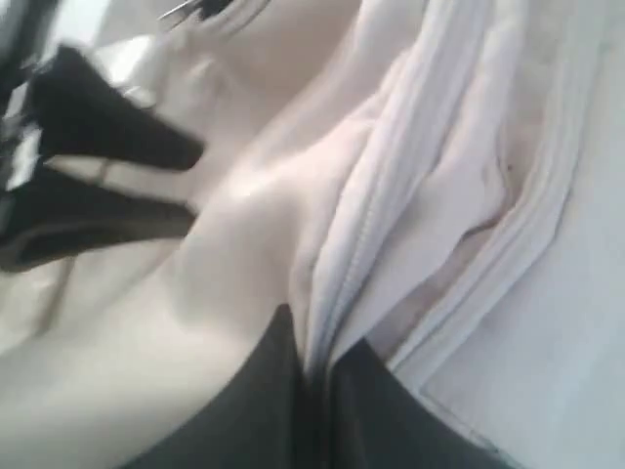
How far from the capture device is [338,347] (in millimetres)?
95

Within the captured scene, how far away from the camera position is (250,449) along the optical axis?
2.45 inches

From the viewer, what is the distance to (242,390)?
79mm

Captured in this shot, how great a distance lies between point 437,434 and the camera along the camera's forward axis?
0.222 feet

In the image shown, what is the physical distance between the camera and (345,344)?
96mm

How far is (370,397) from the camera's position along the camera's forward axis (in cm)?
7.8

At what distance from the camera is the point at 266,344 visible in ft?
0.313

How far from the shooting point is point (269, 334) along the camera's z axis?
10.0 cm

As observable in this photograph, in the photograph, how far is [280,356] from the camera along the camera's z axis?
9.1 cm
